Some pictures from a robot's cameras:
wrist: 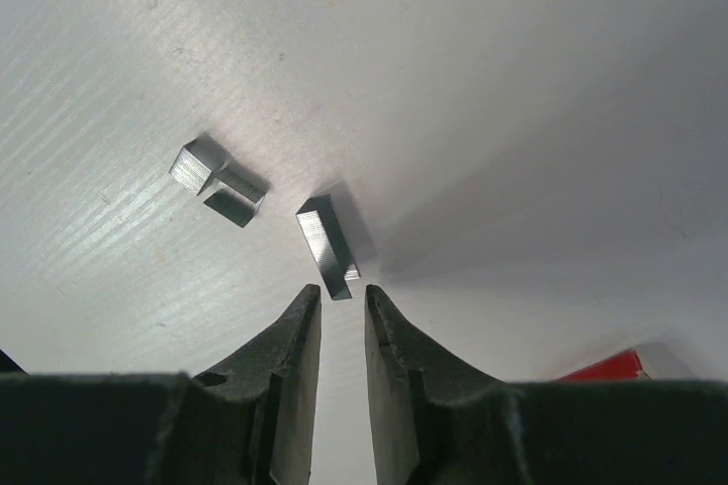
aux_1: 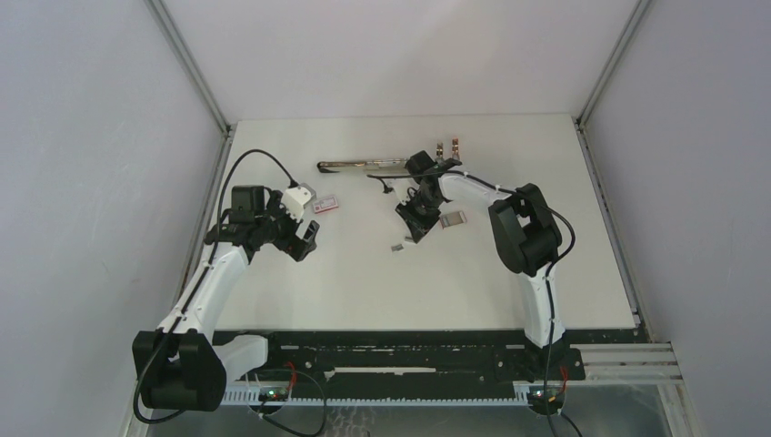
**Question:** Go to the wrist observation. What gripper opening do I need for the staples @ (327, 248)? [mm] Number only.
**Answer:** 12

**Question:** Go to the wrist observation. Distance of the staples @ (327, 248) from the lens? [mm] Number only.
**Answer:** 147

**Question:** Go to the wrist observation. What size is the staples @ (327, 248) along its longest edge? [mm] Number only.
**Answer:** 38

